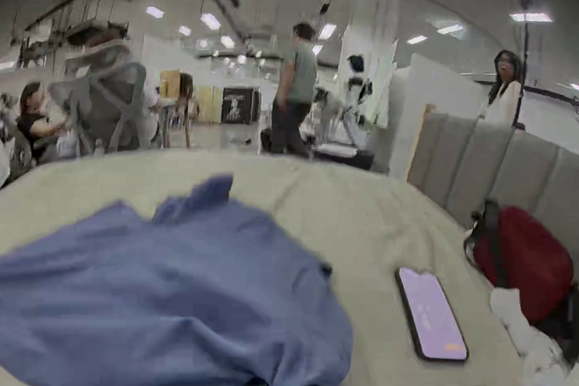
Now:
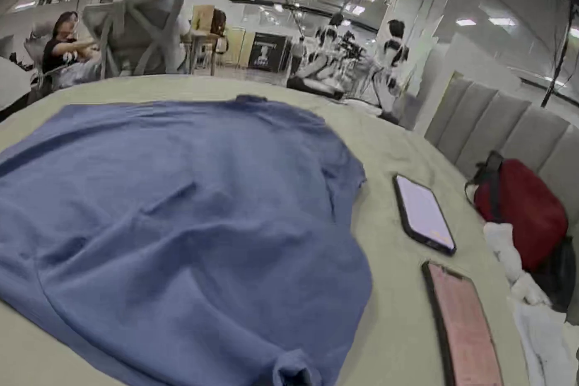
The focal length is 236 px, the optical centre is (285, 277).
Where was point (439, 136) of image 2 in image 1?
[423, 178]
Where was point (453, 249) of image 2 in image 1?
[466, 356]
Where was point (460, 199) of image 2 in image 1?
[462, 264]
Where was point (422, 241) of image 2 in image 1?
[436, 364]
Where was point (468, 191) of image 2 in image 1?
[468, 250]
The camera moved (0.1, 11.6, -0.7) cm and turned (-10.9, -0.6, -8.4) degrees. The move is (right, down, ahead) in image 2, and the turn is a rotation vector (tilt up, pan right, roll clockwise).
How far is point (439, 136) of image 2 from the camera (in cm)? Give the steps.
Match in image 1: (423, 178)
Lens distortion: too large to triangulate
Estimated depth ≈ 68.3 cm
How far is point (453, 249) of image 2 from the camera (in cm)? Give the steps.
Match in image 1: (466, 356)
Lens distortion: too large to triangulate
Estimated depth ≈ 23.6 cm
